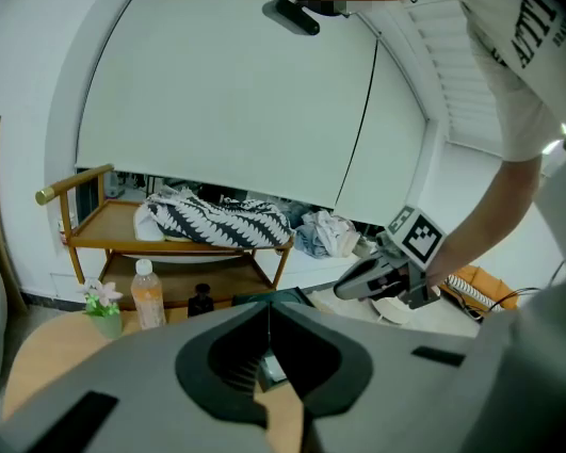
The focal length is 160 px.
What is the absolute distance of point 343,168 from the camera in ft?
4.15

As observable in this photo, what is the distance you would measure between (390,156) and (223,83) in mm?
1819

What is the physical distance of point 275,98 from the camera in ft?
2.55

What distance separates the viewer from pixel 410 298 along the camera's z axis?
0.22 meters

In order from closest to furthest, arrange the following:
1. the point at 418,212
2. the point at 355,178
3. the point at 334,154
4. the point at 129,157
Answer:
the point at 418,212, the point at 129,157, the point at 334,154, the point at 355,178

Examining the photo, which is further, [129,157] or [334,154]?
[334,154]

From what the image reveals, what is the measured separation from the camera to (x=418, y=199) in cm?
224.3

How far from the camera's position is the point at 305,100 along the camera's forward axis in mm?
865

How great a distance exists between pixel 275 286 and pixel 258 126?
32.66 inches

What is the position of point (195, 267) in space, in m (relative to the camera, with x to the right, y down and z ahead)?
(-0.398, 0.188, 0.665)

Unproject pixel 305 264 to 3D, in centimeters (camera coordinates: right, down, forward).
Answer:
(16.1, 27.4, 113.1)

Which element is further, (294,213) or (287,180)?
(294,213)

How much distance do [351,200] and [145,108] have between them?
1.66 meters

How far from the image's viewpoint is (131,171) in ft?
1.85

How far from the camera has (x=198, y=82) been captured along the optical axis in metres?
0.56

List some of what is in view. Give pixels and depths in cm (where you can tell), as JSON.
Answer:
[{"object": "small flower pot", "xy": [102, 312]}, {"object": "wooden shelf", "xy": [89, 232]}, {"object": "bottle", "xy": [147, 296], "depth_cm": 24.3}, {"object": "container", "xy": [268, 298]}]

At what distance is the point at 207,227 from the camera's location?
14.19 inches

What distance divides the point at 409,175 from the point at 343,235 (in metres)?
1.86
